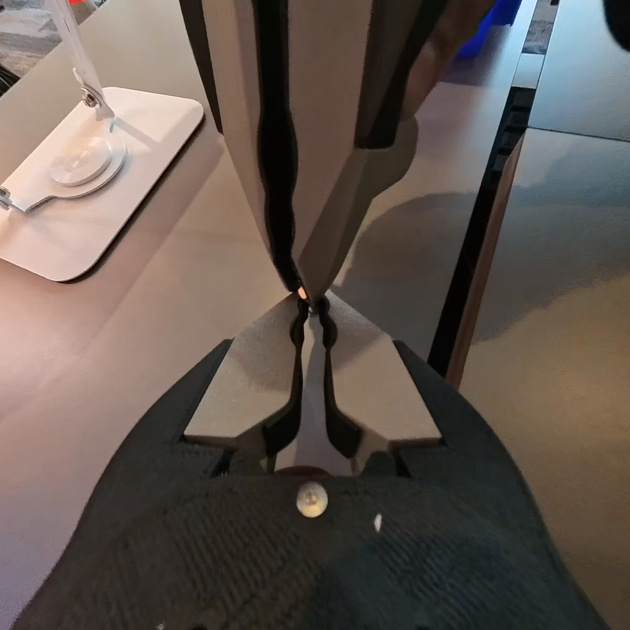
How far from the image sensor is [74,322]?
0.675ft

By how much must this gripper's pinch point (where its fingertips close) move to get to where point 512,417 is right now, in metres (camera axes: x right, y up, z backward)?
(0.110, -0.072, 0.006)

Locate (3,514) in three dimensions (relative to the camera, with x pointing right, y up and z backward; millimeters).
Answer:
(-192, -123, -163)

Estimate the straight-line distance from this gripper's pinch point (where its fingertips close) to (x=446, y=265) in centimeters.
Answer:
9.8

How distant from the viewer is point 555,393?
0.485ft

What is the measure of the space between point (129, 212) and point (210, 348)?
0.511 ft

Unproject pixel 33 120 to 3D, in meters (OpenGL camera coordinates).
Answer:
(-0.332, 0.229, -0.312)

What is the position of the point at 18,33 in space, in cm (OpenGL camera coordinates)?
(-249.5, 237.0, -222.4)

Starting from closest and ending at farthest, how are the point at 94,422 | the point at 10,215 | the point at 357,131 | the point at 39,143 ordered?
1. the point at 357,131
2. the point at 94,422
3. the point at 10,215
4. the point at 39,143

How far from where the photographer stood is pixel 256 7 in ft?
0.23

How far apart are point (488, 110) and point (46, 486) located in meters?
0.43

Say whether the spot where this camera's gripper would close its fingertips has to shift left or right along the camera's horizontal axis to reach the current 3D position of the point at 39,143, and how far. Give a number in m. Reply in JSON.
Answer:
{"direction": "left", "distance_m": 0.306}

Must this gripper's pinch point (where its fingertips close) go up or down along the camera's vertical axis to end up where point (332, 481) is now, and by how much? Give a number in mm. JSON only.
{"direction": "down", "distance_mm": 48}

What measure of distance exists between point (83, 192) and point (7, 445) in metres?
0.21

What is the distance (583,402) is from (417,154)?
207 mm

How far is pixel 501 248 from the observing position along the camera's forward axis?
0.18 metres

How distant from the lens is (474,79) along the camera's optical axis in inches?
9.56

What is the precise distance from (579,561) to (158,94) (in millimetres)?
504

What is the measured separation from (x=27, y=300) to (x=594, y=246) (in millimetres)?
426

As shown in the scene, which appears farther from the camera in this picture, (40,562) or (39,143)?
(39,143)

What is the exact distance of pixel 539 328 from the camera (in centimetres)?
16.1

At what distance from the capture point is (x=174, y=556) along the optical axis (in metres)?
0.04

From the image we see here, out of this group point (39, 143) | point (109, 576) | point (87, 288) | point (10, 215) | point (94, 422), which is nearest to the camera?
point (109, 576)

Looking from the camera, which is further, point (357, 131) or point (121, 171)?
point (121, 171)

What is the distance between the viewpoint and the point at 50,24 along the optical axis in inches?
86.46

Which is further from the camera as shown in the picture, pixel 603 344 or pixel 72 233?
pixel 72 233

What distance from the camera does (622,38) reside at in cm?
13.0
